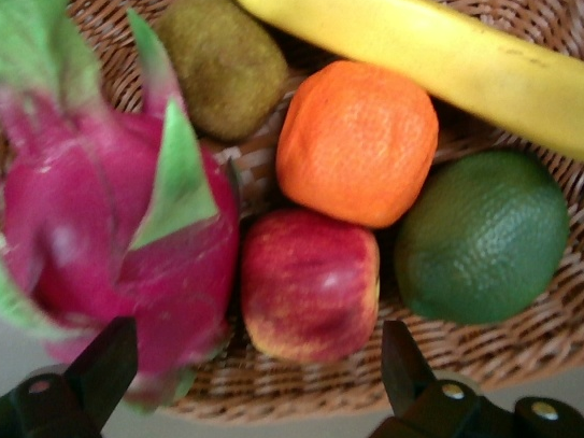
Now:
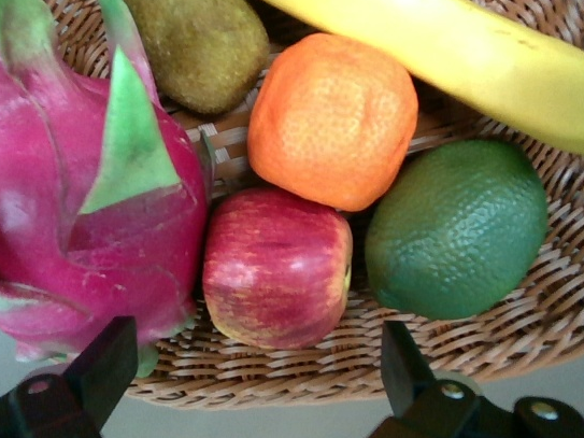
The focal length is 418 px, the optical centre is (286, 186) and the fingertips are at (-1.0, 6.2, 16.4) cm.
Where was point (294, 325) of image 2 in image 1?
[333, 339]
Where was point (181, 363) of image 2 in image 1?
[219, 380]
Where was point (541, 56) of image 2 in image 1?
[553, 75]
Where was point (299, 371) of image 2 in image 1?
[335, 383]
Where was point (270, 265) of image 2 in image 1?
[306, 283]
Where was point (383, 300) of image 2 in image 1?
[415, 310]
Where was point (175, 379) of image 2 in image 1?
[215, 396]
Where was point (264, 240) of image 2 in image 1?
[298, 260]
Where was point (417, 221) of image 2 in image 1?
[447, 232]
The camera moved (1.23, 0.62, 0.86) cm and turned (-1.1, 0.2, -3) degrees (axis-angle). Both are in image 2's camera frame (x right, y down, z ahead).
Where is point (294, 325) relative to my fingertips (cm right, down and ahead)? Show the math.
Match in image 1: (333, 339)
Lens distortion: small
Corrected for the turn = (333, 339) rotated by (1.1, -0.2, 3) degrees = (323, 332)
Shift in x = 323 − 294 = 29 px
Pixels from centre = 323 − 286 = 37 px
Depth = (focal length × move right − pixels from centre × move ahead) / shift = (418 × 1.23 − 37 × 0.86) / 29 = (514.14 − 31.82) / 29 = 482.32 / 29 = 16.6 cm
Right of the camera = (x − centre x) × depth / focal length = (294 − 286) × 16.6 / 418 = 0.3 cm
Down from the camera = (y − centre y) × depth / focal length = (325 − 186) × 16.6 / 418 = 5.5 cm
Offset = (right, down, depth) − fingertips = (0.3, 5.5, 16.6) − (-1.0, 6.2, 16.4) = (1.3, -0.7, 0.2) cm
Between the fingers? yes
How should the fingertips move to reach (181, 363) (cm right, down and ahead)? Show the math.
Match in image 1: (219, 380)
Lens distortion: small
Corrected for the turn = (219, 380) rotated by (1.1, -0.2, 3) degrees = (208, 367)
Shift in x = 208 − 181 = 27 px
Pixels from centre = 208 − 286 = -78 px
Depth = (focal length × move right − pixels from centre × move ahead) / shift = (418 × 1.23 − (-78) × 0.86) / 27 = (514.14 − (-67.08)) / 27 = 581.22 / 27 = 21.5 cm
Right of the camera = (x − centre x) × depth / focal length = (181 − 286) × 21.5 / 418 = -5.4 cm
Down from the camera = (y − centre y) × depth / focal length = (363 − 186) × 21.5 / 418 = 9.1 cm
Offset = (right, down, depth) − fingertips = (-5.4, 9.1, 21.5) − (-1.0, 6.2, 16.4) = (-4.4, 2.9, 5.1) cm
Between the fingers? no
